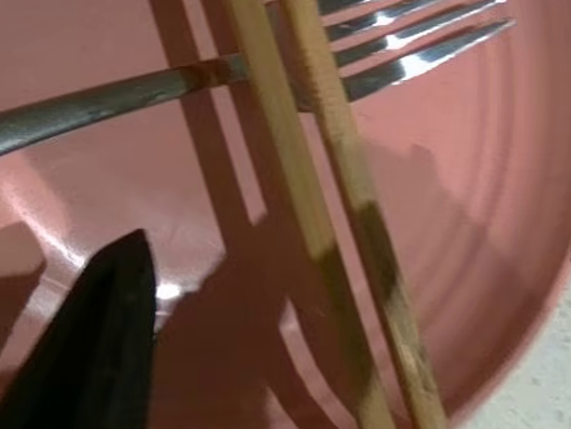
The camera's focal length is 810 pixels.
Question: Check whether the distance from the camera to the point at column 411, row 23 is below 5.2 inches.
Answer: no

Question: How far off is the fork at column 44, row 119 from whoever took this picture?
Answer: I'd estimate 6.3 inches.

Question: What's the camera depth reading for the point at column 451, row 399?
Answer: Around 6.6 inches.

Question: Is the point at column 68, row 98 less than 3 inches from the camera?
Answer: no

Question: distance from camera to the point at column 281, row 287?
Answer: Roughly 7.1 inches.

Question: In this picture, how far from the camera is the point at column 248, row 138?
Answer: About 7.3 inches from the camera.

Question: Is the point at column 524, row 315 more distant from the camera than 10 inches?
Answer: no

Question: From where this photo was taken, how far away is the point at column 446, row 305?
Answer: The camera is 7.2 inches from the point at column 446, row 305.

